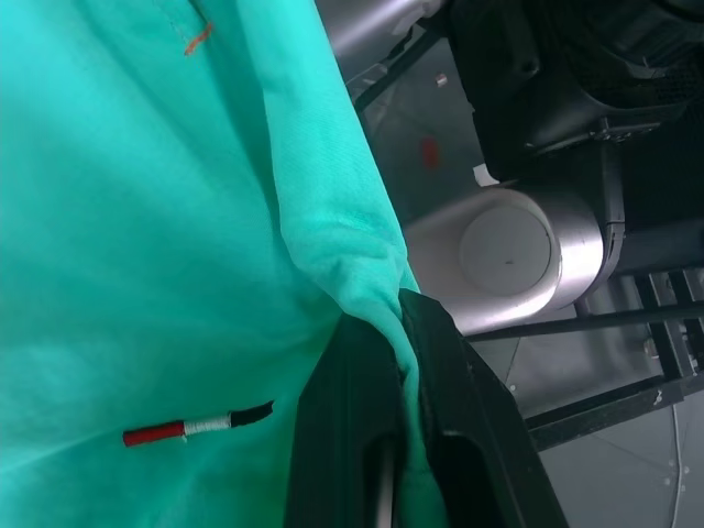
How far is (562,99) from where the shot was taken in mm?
235

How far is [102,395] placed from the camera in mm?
94

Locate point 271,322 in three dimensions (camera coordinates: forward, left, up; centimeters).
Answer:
(10.1, 1.8, -1.3)

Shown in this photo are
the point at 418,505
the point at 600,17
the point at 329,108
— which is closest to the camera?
the point at 418,505

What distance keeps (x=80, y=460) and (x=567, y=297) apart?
0.261 m

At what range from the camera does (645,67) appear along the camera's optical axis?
224mm

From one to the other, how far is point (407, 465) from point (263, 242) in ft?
0.188

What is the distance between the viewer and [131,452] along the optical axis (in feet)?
0.308

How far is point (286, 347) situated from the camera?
0.330ft

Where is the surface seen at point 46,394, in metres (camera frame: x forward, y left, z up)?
(0.091, 0.065, -0.027)

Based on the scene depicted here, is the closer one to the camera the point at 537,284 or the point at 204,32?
the point at 204,32

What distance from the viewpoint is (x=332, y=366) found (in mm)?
71

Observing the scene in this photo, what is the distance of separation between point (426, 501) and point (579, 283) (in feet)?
0.778

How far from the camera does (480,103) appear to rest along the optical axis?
0.932 feet

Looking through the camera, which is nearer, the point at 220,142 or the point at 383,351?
the point at 383,351

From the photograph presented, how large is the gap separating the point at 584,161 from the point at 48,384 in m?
0.279

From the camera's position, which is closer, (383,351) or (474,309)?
(383,351)

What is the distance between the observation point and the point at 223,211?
9.9 cm

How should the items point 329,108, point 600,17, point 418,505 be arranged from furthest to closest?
point 600,17 > point 329,108 > point 418,505

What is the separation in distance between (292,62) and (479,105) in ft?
0.753

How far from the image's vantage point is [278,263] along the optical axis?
100 mm

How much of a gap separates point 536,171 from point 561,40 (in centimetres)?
8.1

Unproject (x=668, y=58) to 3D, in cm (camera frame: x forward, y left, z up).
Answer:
(21.9, -16.4, 10.8)
